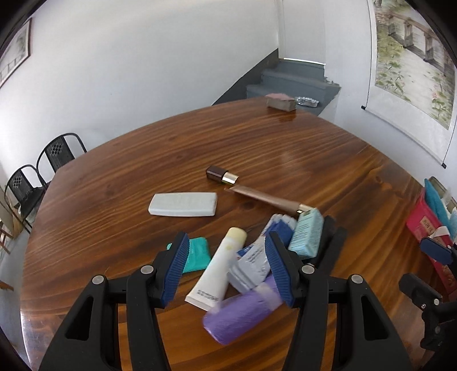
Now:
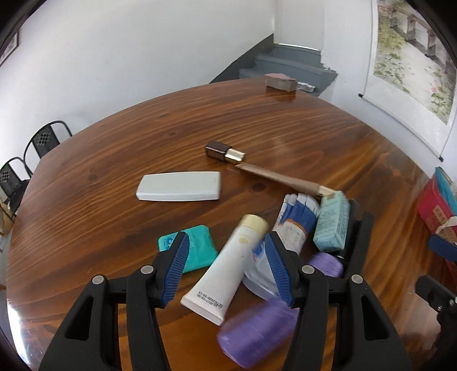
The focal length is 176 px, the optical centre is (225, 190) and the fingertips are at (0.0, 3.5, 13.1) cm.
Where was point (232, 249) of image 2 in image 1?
[221, 254]
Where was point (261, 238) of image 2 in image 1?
[244, 247]
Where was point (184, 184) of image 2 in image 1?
[187, 203]
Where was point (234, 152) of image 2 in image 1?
[230, 175]
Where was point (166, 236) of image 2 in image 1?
[171, 243]
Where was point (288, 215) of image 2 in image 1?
[271, 229]
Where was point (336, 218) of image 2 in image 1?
[308, 231]
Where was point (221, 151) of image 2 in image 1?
[219, 175]
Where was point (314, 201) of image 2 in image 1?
[292, 219]
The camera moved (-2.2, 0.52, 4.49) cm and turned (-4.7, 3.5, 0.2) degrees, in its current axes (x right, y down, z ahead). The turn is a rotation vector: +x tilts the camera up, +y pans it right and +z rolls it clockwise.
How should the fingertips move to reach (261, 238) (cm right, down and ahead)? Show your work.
Same point in image 1: (244, 247)
Lens distortion: small
Corrected for the turn = (244, 247) rotated by (4.7, -3.5, -0.2) degrees = (233, 231)
Shift in x = 233 - 261 = -28 px
Pixels from centre = 233 - 225 = 8 px
Depth = (focal length × move right - pixels from centre × move ahead) / shift = (176 × (-2.2) - 8 × 4.49) / (-28) = (-387.2 - 35.92) / (-28) = -423.12 / (-28) = 15.1 cm
Right of the camera ≈ 3.3 cm
Down from the camera ≈ 4.3 cm
Offset = (right, down, depth) - fingertips = (3.3, 4.3, 15.1) - (0.0, 3.5, 13.1) = (3.3, 0.8, 2.0) cm
Between the fingers? no
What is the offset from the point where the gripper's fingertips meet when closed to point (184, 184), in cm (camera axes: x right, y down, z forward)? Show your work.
Same point in image 1: (187, 203)
Lens distortion: small
Corrected for the turn = (187, 203) rotated by (4.7, -3.5, -0.2) degrees = (176, 189)
Shift in x = 176 - 184 = -8 px, too small to triangulate
Depth by eye ≈ 20.1 cm
Right of the camera = (x - centre x) × depth / focal length = (184 - 225) × 20.1 / 176 = -4.7 cm
Down from the camera = (y - centre y) × depth / focal length = (184 - 190) × 20.1 / 176 = -0.7 cm
Offset = (right, down, depth) - fingertips = (-4.7, -0.7, 20.1) - (0.0, 3.5, 13.1) = (-4.7, -4.2, 7.0) cm
Between the fingers? no
